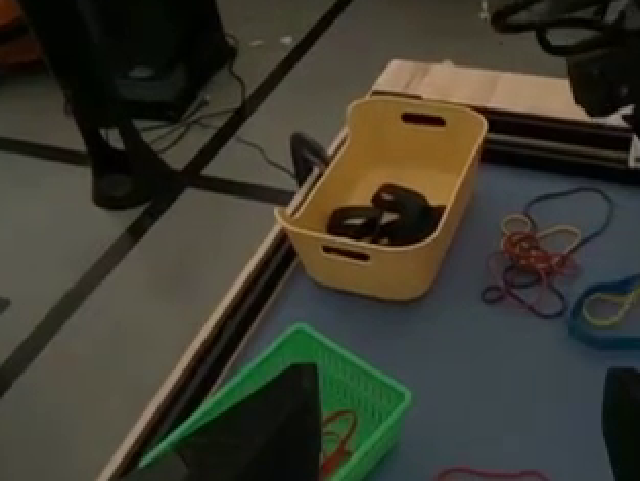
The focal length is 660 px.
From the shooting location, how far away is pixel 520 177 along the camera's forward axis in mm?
668

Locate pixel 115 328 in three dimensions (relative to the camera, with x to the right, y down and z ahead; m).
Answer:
(-0.525, 0.233, 1.798)

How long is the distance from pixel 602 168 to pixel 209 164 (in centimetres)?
176.6

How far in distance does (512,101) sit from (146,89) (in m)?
1.922

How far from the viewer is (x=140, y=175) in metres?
2.164

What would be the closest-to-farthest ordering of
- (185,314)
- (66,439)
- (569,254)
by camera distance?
1. (569,254)
2. (66,439)
3. (185,314)

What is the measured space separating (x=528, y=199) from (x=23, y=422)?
1.409m

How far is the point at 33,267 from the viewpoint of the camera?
79.94 inches

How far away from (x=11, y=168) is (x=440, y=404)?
2.261 metres

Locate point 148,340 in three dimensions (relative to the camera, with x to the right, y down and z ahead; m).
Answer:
(-0.431, 0.259, 1.749)

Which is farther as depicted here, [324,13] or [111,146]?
[324,13]

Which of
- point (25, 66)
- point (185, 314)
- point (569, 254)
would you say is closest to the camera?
point (569, 254)

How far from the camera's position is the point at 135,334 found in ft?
5.803

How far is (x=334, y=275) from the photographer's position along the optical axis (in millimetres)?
572

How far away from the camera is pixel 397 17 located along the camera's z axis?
2.866m

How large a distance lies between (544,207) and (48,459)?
4.363 ft

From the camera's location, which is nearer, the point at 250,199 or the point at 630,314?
the point at 630,314

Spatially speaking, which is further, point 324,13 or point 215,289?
point 324,13

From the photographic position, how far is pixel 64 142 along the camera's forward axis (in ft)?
8.170

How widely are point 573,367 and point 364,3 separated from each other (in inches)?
108.64

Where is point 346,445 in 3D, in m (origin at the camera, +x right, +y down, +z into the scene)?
(0.020, 0.149, 0.475)

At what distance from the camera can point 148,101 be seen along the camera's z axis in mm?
2453

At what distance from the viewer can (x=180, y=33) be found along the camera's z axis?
2478mm
